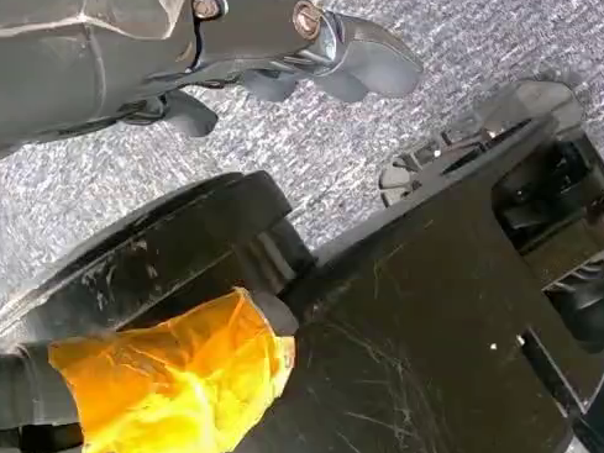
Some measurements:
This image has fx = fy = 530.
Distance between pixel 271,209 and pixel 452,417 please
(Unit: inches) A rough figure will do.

Between pixel 271,209 and pixel 452,417, the distance is 3 in.

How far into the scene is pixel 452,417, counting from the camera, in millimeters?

The range from the camera to pixel 452,417 is 149 mm.

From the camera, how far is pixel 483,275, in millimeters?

From where the picture was taken, pixel 483,275 is about 168 mm away.

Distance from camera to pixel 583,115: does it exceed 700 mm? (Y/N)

N

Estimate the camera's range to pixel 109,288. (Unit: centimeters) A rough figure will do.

Relative to the camera, pixel 109,288 sits at a depth of 12 cm.

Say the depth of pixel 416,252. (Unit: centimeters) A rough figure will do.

The z-distance from the camera to pixel 416,252 is 16 cm.

